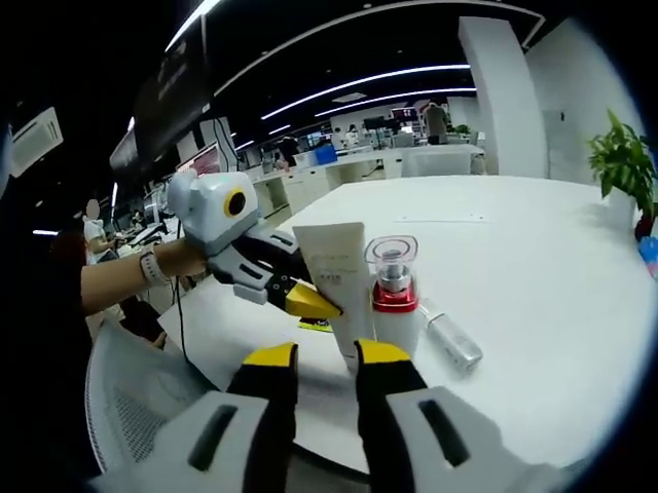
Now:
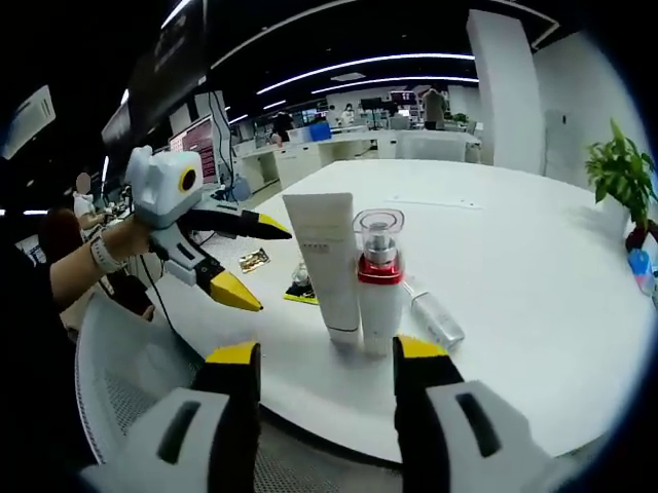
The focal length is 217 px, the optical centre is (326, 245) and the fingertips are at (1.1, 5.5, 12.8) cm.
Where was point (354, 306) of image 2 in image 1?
[369, 334]
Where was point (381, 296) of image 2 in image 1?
[397, 322]
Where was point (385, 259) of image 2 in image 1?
[399, 287]
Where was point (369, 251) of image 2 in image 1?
[383, 279]
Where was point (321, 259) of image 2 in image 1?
[334, 289]
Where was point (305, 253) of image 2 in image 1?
[319, 284]
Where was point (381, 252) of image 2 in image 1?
[396, 280]
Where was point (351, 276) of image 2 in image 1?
[365, 305]
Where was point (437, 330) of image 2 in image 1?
[455, 351]
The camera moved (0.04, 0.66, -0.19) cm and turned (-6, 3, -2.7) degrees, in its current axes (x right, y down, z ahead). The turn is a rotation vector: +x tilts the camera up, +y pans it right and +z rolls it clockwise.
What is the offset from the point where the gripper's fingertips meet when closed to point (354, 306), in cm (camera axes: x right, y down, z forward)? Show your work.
Match in image 1: (369, 334)
Lens distortion: small
With the camera's turn undone = (369, 334) rotated by (6, -3, 2.7) degrees = (352, 309)
Shift in y = 309 − 306 = 3 px, too small to triangulate
Depth by eye ≈ 20.8 cm
Right of the camera ≈ 2.7 cm
Down from the camera ≈ 6.1 cm
Offset = (right, down, depth) − fingertips = (2.7, 6.1, 20.8) − (1.1, 5.5, 12.8) = (1.6, 0.6, 8.0) cm
Would closing now pinch that exact spot? no
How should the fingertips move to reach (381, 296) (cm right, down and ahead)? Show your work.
Match in image 1: (397, 322)
Lens distortion: small
With the camera's turn undone = (397, 322) rotated by (6, -3, 2.7) degrees = (380, 299)
Shift in y = 299 − 296 = 3 px, too small to triangulate
Depth by eye ≈ 17.0 cm
Right of the camera ≈ 4.5 cm
Down from the camera ≈ 4.2 cm
Offset = (right, down, depth) − fingertips = (4.5, 4.2, 17.0) − (1.1, 5.5, 12.8) = (3.4, -1.3, 4.2) cm
Would closing now pinch that exact spot? no
